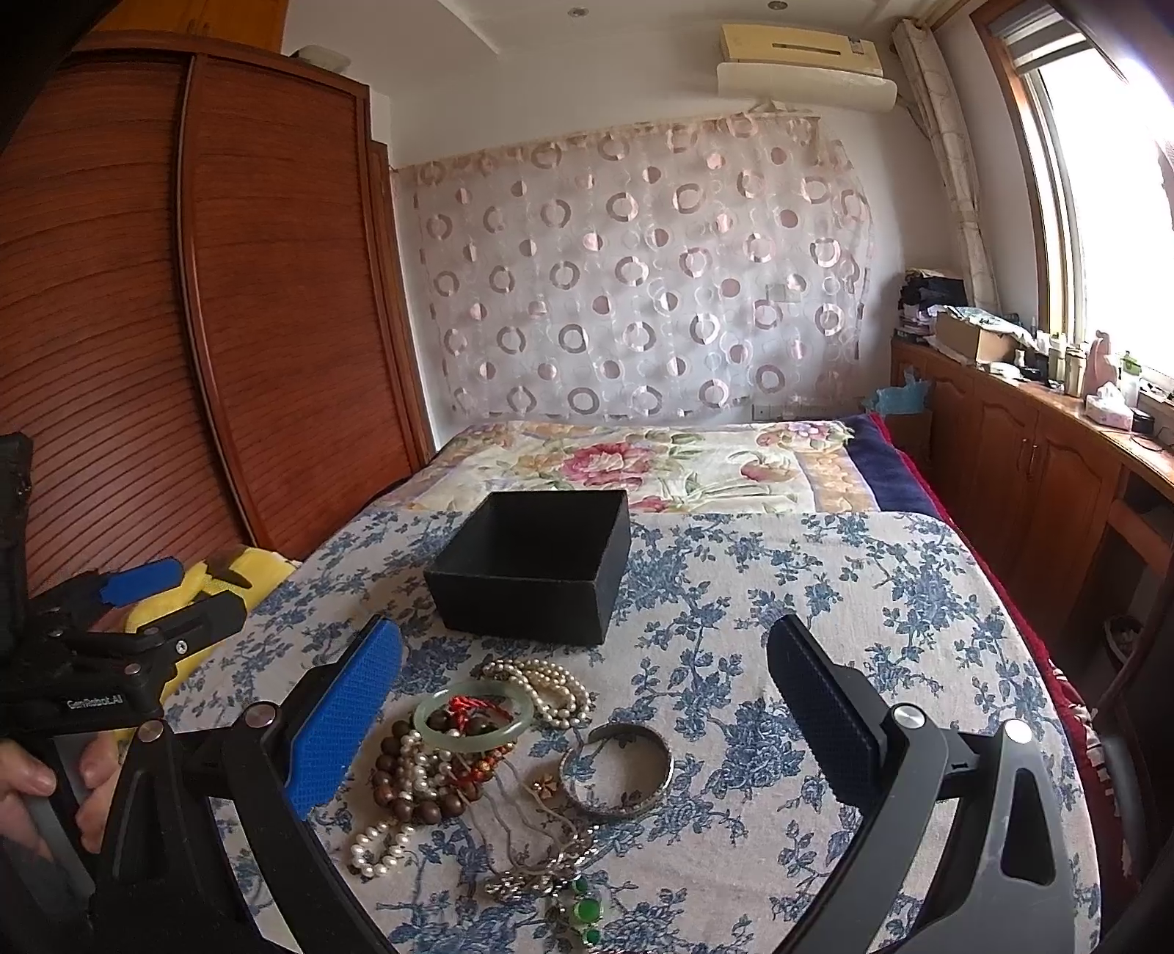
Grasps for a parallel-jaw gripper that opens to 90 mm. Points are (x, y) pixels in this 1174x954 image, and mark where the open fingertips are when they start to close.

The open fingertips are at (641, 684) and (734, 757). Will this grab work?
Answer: No

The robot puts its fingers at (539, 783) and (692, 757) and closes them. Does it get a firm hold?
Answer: Yes

